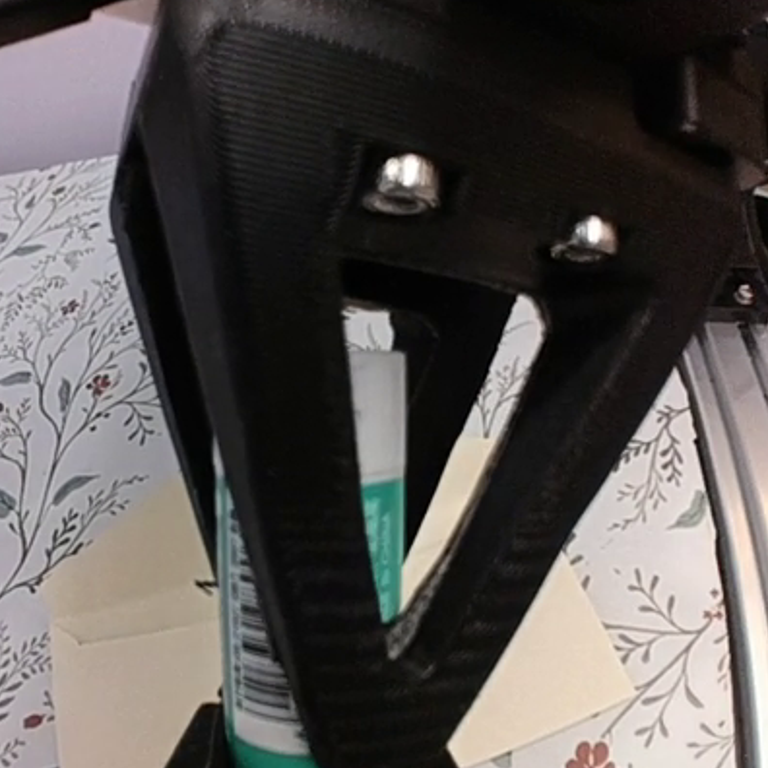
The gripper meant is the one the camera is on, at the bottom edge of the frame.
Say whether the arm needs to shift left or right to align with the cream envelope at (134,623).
left
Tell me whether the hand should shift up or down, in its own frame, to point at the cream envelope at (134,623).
down
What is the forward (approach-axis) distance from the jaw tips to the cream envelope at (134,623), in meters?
0.134 m
